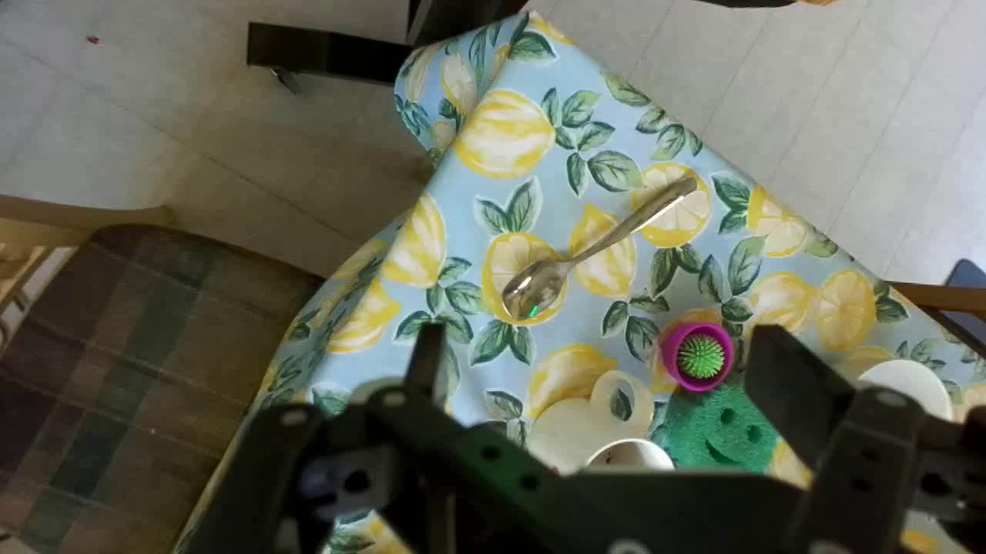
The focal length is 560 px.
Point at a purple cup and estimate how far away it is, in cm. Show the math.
Position in the image: (670, 355)
Edge pixels: (659, 357), (734, 357)
Span in pixels = 734 - 659 = 75 px
Physical span: about 6.4 cm
Depth = focal length * physical span / span in pixels = 560 * 6.4 / 75 = 47.8 cm
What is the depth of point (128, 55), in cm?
101.7
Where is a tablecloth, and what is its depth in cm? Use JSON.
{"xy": [569, 208], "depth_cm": 47.2}
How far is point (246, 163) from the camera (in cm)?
107.4
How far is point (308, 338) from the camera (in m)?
0.588
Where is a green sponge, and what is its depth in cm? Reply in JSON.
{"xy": [705, 428], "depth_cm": 48.1}
